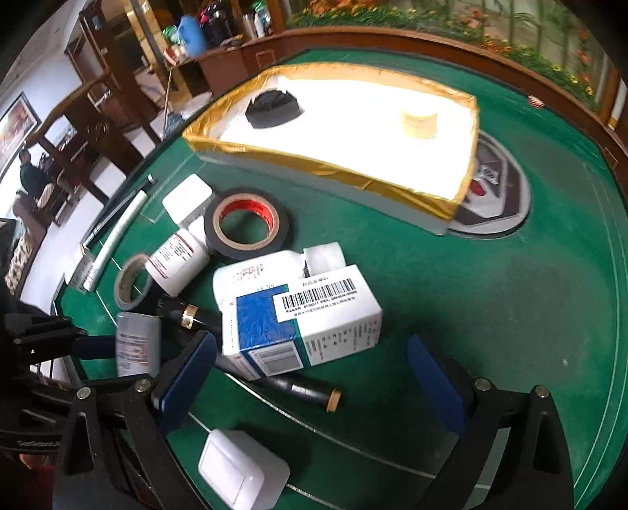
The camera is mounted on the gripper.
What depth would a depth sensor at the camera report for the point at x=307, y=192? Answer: The point at x=307, y=192 is at a depth of 0.201 m.
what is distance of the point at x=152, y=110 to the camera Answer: The point at x=152, y=110 sits 2.438 m from the camera.
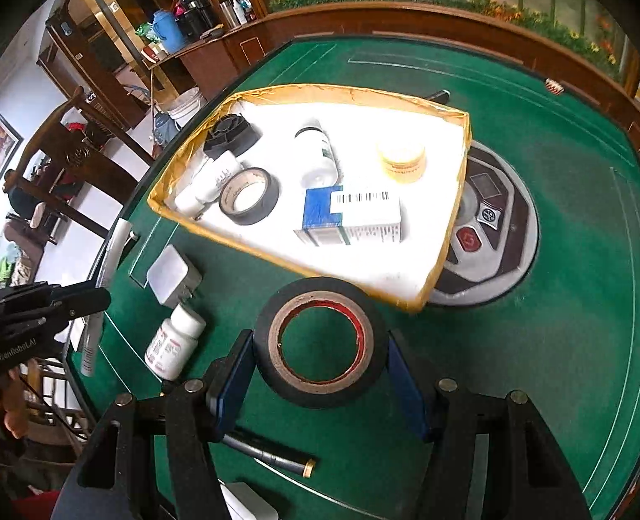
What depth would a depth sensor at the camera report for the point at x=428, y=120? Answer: The point at x=428, y=120 is at a depth of 0.201 m.
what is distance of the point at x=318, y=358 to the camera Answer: The point at x=318, y=358 sits 0.174 m from the camera.
